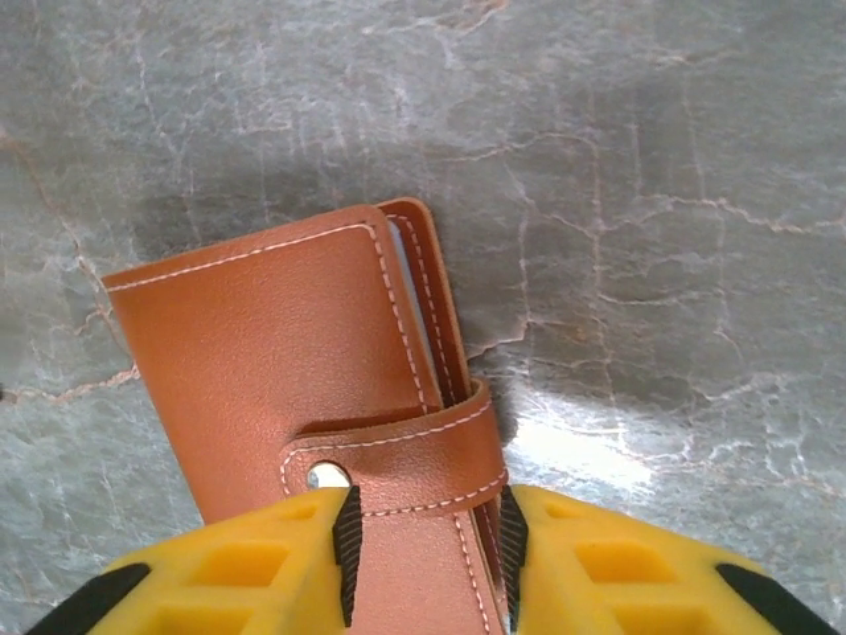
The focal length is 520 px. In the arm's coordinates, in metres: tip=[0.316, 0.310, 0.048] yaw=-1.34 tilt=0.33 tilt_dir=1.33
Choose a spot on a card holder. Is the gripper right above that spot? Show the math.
Card holder: pixel (298, 344)
Spot straight below the gripper: (443, 480)
Error right in the image ~ -0.030 m
Error up in the image ~ 0.026 m
Image right, in the arm's axes = (cos(yaw), sin(yaw)) = (cos(-1.34), sin(-1.34)) = (0.229, -0.973)
Image up, in the arm's axes = (-sin(yaw), cos(yaw)) = (0.973, 0.229)
Move = error right * image right + error up * image up = -0.030 * (0.229, -0.973) + 0.026 * (0.973, 0.229) = (0.018, 0.035) m
Goal = tip + move = (0.316, 0.310) + (0.018, 0.035) = (0.334, 0.345) m
Length of the move = sqrt(0.018**2 + 0.035**2) = 0.039 m
Lined up (within 0.02 m)? 0.039 >= 0.02, so no
